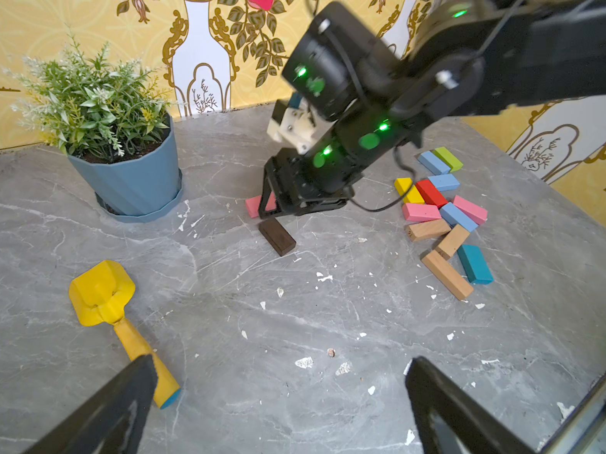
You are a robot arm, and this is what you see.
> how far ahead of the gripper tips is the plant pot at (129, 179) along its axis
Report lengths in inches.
10 inches
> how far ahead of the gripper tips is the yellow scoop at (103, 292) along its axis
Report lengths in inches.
7 inches
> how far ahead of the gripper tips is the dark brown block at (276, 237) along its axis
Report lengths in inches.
11 inches
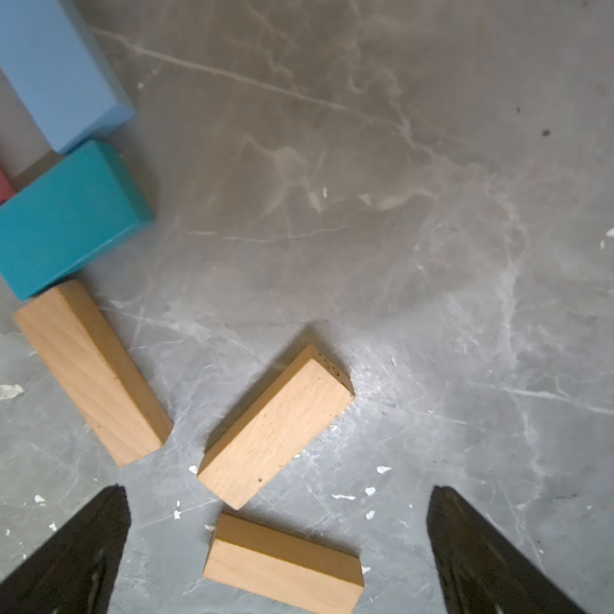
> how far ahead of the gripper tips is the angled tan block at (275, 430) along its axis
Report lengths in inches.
2 inches
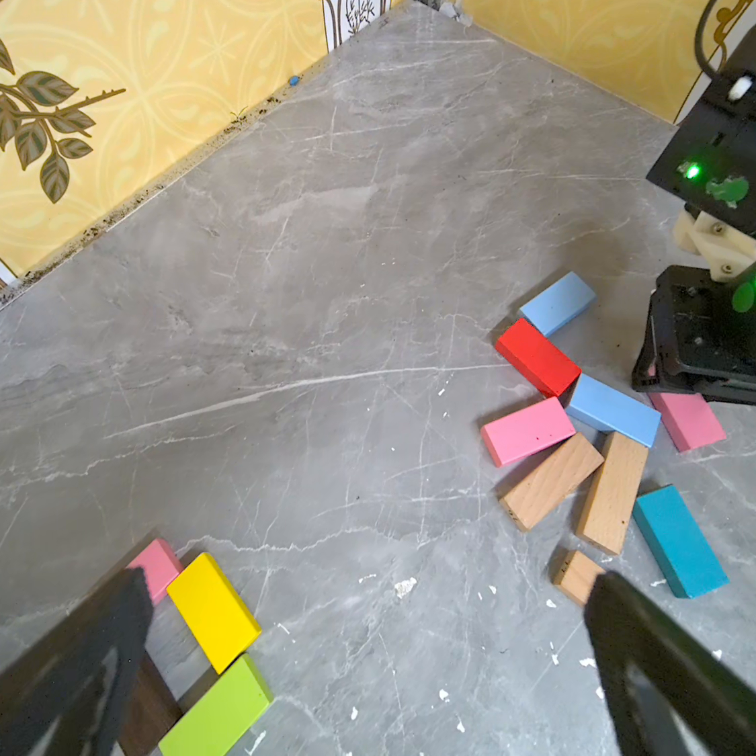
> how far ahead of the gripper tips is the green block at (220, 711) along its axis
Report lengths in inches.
3 inches
